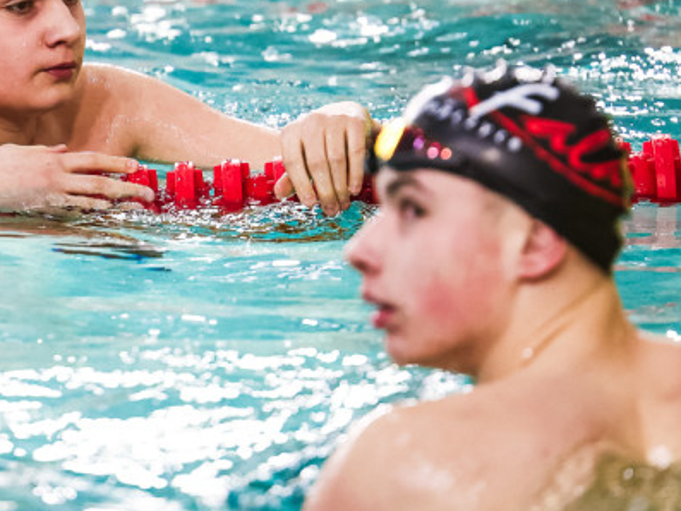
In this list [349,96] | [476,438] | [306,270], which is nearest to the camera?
[476,438]

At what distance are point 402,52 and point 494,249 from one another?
5.84 meters

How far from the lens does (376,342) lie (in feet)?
25.0

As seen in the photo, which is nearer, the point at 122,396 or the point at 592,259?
the point at 592,259

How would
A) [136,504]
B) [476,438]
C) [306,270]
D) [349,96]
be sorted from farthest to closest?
[349,96]
[306,270]
[136,504]
[476,438]

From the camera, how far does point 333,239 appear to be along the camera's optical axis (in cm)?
876

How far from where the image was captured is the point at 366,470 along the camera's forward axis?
5648mm

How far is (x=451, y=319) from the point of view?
5649 millimetres

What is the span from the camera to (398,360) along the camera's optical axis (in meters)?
5.78

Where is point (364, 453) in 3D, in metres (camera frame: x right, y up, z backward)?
(0.03, -0.25, -5.67)

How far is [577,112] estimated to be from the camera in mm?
5696

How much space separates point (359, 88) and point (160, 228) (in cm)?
208

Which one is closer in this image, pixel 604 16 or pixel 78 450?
pixel 78 450

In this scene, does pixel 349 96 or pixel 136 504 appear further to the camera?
pixel 349 96

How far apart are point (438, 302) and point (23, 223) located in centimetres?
323

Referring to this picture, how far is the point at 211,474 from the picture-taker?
264 inches

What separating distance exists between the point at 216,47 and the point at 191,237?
116 inches

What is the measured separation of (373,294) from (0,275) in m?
2.60

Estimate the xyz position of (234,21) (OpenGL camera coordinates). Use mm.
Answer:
(-291, 641, -12136)

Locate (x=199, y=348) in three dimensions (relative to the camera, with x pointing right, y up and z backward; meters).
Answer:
(-0.24, -0.16, -7.66)

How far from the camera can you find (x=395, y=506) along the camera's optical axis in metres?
5.65

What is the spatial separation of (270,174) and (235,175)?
0.07 meters

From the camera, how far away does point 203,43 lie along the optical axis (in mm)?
11816
